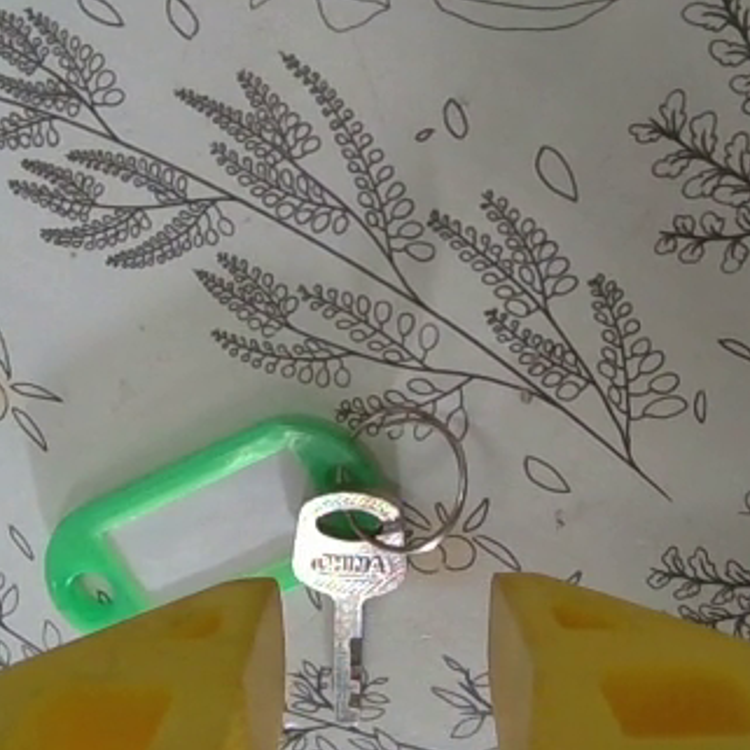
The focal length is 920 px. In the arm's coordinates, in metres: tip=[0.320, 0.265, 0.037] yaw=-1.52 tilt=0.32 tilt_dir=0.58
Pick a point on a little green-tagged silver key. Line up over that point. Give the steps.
Little green-tagged silver key: pixel (339, 573)
Going straight down, the gripper lands at: (414, 527)
Gap right in the image: about -0.009 m
Gap up in the image: about -0.007 m
Image right, in the arm's axes = (cos(yaw), sin(yaw)) = (cos(-1.52), sin(-1.52)) = (0.051, -0.999)
Image up, in the arm's axes = (-sin(yaw), cos(yaw)) = (0.999, 0.051)
Move = gap right * image right + gap up * image up = -0.009 * (0.051, -0.999) + (-0.007) * (0.999, 0.051) = (-0.007, 0.009) m
New position = tip + move = (0.320, 0.265) + (-0.007, 0.009) = (0.313, 0.274) m
Length of the move = sqrt((-0.007)^2 + 0.009^2) = 0.011 m
Lined up already (within 0.02 m)? 0.011 < 0.02, so yes
